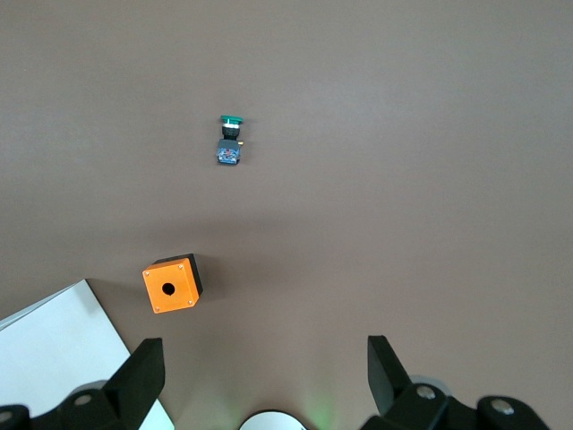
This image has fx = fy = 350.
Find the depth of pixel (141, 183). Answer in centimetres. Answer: I'd estimate 61.2 centimetres.
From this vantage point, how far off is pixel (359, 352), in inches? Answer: That's 26.4 inches.
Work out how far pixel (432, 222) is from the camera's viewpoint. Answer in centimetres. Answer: Pixel (432, 222) sits about 62.2 centimetres away.
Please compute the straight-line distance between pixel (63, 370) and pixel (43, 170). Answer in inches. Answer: Somewhere around 13.4 inches.
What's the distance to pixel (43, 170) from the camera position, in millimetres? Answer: Depth: 608 millimetres.
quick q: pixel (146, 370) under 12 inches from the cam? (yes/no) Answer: Yes.
